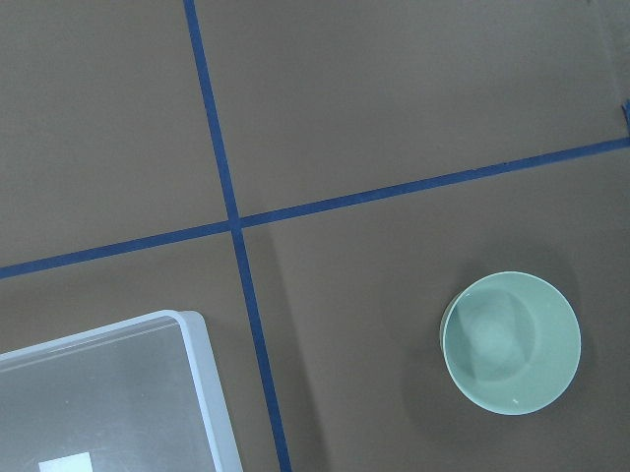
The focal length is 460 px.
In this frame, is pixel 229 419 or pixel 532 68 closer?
pixel 229 419

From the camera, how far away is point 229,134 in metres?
0.426

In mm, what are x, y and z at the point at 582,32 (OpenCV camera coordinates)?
(262, -202, 447)

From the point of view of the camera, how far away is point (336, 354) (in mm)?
418

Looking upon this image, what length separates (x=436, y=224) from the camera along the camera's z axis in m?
0.430

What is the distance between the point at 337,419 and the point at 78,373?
234 millimetres

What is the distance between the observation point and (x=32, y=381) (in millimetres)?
403

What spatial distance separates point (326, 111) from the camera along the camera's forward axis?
43.2 centimetres

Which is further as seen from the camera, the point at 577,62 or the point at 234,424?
the point at 577,62

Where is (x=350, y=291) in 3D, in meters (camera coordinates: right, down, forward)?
(0.033, 0.049, 0.423)

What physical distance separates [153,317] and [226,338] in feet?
0.368

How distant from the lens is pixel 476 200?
43.3cm

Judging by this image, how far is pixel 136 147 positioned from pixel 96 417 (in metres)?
0.245

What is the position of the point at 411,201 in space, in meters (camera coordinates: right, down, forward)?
(0.091, -0.035, 0.430)

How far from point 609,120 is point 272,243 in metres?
0.348

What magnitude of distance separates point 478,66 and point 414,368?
29.4 centimetres

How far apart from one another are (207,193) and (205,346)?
13.8 centimetres

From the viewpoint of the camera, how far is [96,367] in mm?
406

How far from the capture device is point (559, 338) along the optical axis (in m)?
0.405

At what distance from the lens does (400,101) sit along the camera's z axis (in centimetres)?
43.5
